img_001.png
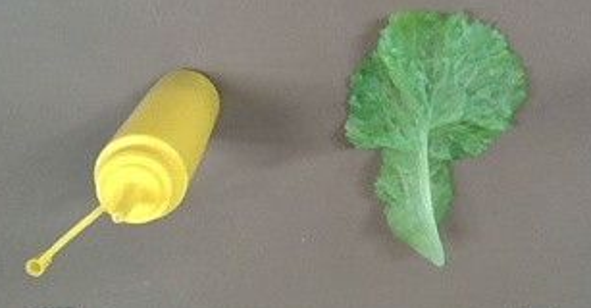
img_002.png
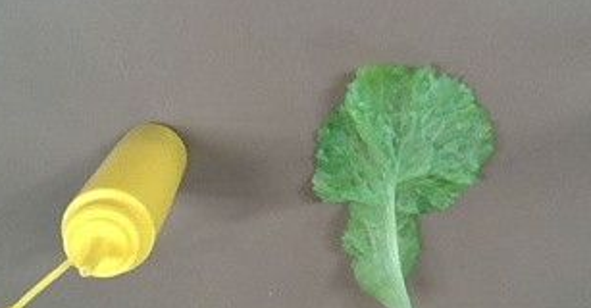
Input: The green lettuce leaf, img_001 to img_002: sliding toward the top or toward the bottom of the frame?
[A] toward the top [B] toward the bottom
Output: B
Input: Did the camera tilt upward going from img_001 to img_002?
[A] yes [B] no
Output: A
